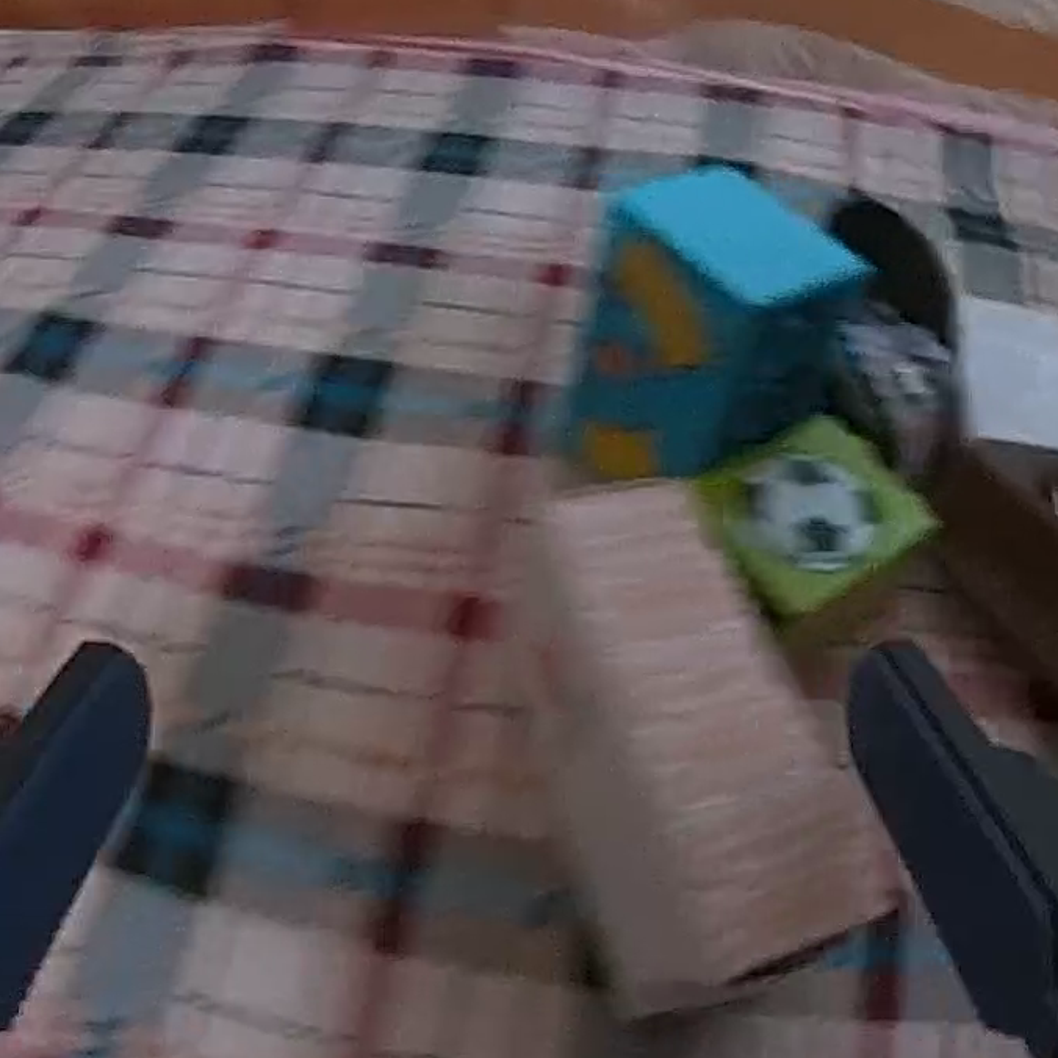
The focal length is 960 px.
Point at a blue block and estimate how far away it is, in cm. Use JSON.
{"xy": [711, 326], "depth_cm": 15.9}
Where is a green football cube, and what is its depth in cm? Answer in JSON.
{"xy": [813, 521], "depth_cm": 16.2}
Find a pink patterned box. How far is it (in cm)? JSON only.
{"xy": [695, 733], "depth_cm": 12.4}
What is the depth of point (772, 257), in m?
0.161
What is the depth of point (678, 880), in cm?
11.1
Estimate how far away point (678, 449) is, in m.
0.175
